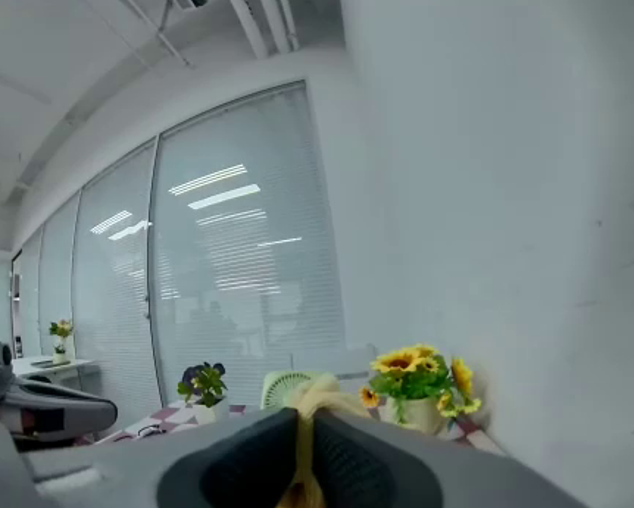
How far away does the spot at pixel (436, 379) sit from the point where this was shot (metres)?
0.30m.
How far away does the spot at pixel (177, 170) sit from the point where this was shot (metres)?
1.24m.
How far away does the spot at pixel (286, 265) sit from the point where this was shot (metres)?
0.98m.
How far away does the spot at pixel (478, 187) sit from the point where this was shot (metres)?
0.32m.
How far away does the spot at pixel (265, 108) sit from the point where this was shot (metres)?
1.23m.
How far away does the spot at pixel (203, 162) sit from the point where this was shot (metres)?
1.21m.
